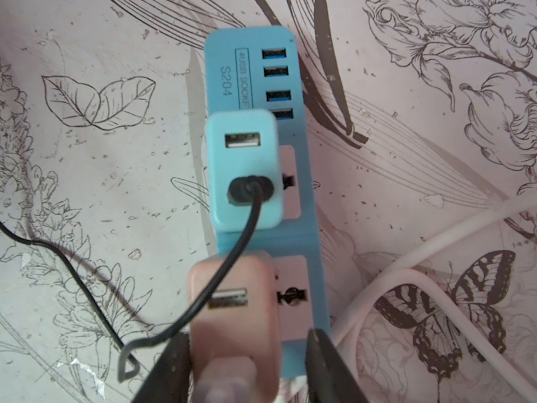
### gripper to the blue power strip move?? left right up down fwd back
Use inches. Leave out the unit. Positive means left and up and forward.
[0.0, 2.4, 4.3]

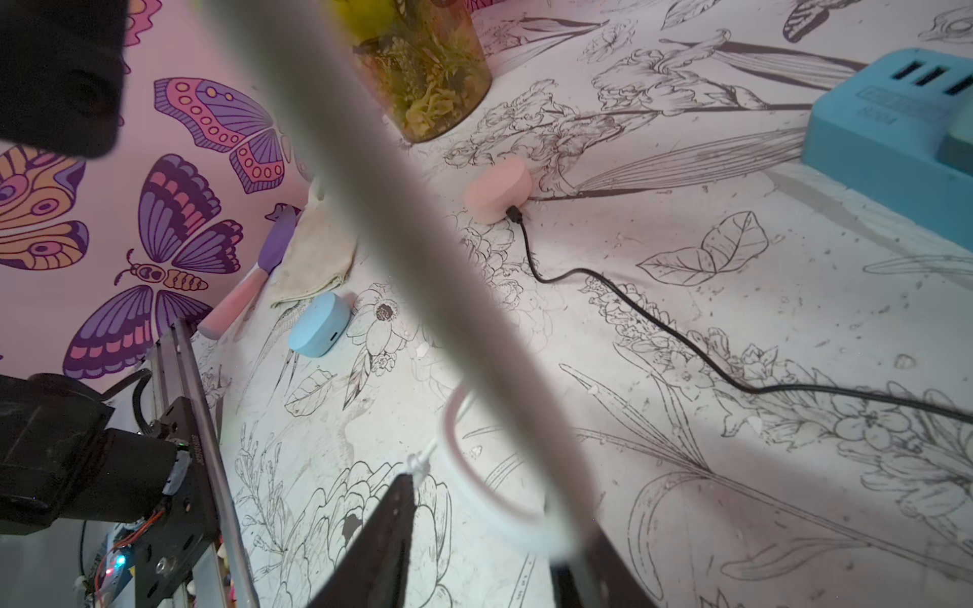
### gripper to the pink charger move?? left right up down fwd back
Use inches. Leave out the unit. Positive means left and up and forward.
[-0.7, 1.5, 8.8]

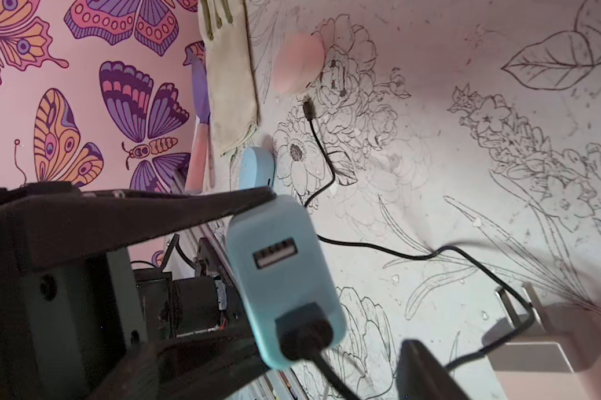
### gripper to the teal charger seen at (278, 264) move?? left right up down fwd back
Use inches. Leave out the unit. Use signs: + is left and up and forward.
[0.0, 0.4, 0.8]

